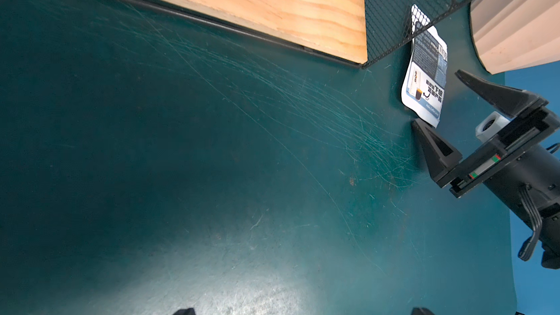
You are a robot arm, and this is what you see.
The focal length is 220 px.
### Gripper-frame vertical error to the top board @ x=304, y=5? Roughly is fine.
up: 12 centimetres

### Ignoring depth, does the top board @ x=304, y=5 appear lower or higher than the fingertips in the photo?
higher

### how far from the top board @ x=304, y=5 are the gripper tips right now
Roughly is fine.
21 centimetres

